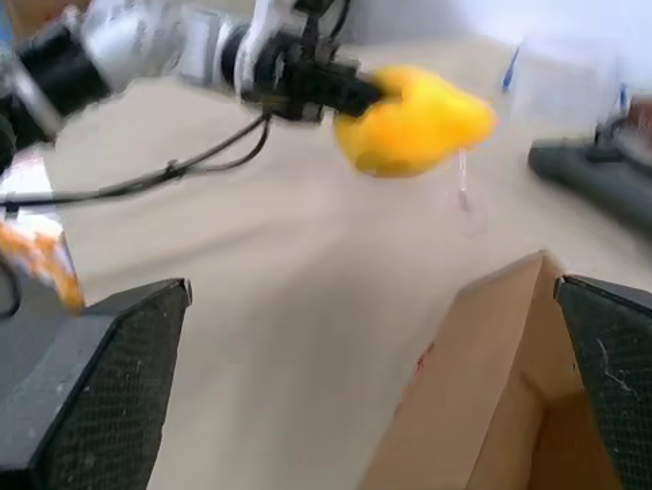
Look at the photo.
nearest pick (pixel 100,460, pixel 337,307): Pixel 100,460
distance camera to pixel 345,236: 443 mm
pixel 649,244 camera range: 435 mm
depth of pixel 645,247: 431 mm
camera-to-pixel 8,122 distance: 316 mm
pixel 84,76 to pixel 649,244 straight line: 446 mm
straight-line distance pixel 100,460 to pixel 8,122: 310 mm
